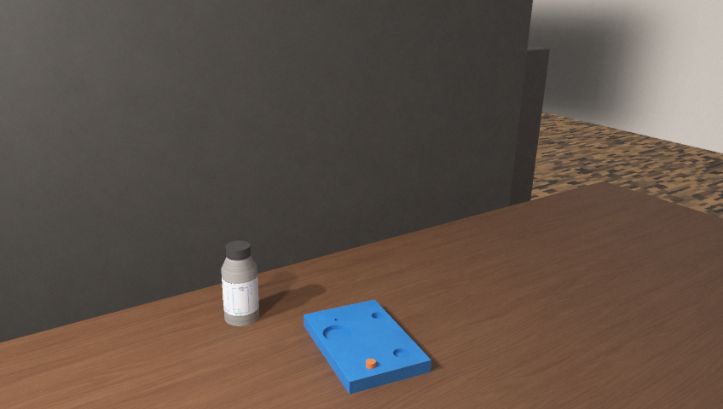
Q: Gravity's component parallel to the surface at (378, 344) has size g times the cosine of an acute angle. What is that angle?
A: 90 degrees.
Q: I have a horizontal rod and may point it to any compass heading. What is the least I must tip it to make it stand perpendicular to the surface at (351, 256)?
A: 90 degrees.
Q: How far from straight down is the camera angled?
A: 69 degrees.
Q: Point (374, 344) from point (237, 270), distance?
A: 7 in.
